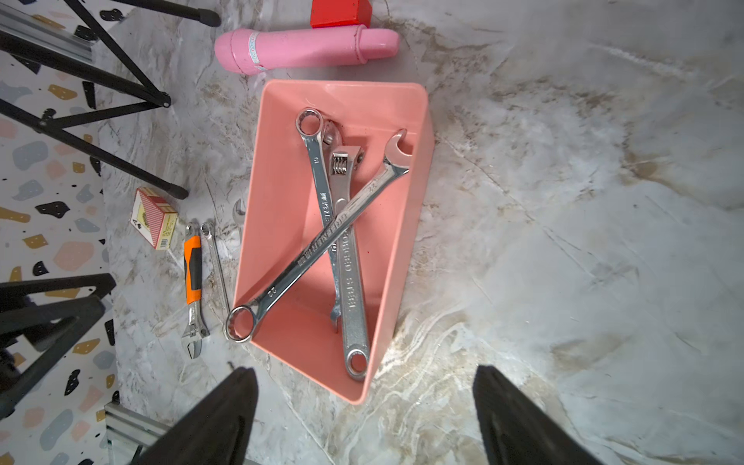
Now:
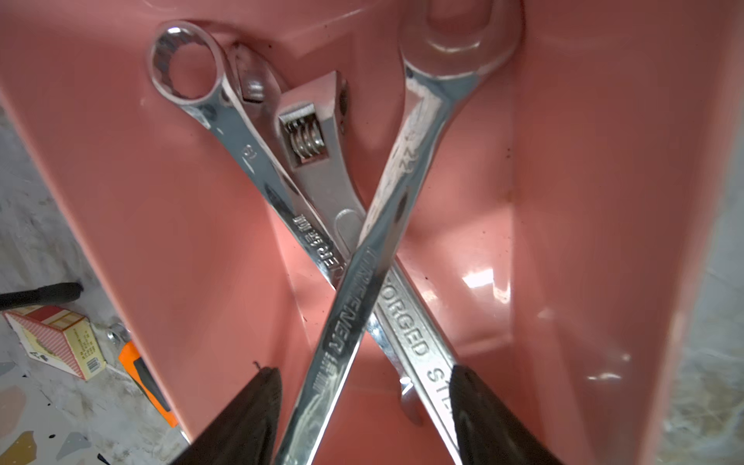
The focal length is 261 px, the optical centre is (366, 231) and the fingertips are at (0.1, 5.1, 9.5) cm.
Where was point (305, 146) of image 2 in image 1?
[338, 168]
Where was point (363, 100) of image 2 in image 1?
[366, 160]
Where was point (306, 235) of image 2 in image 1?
[323, 202]
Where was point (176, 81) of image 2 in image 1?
[303, 126]
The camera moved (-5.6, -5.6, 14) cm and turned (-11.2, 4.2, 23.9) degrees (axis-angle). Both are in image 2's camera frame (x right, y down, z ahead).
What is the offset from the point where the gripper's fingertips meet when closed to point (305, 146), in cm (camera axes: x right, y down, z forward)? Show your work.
Same point in image 1: (338, 168)
Lens distortion: small, but non-square pixels can throw off triangulation
Depth ≈ 11.6 cm
Right of the camera ≈ -2.7 cm
Down from the camera ≈ -3.5 cm
From the fingertips = (right, down, depth) - fingertips = (-2.7, -3.5, 11.6) - (0.1, 5.1, 9.5) = (-2.8, -8.6, 2.1) cm
If I closed now, would that point be between the fingertips? no
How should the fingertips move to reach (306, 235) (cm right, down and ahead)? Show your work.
Same point in image 1: (323, 202)
Lens distortion: small, but non-square pixels can throw off triangulation
Depth ≈ 11.9 cm
Right of the camera = (x - centre x) * depth / focal length = (306 - 366) * 11.9 / 261 = -2.7 cm
Down from the camera = (y - centre y) * depth / focal length = (235 - 231) * 11.9 / 261 = 0.2 cm
From the fingertips = (right, down, depth) - fingertips = (-2.7, 0.2, 11.9) - (0.1, 5.1, 9.5) = (-2.8, -4.9, 2.4) cm
If I closed now, would that point be between the fingertips? no
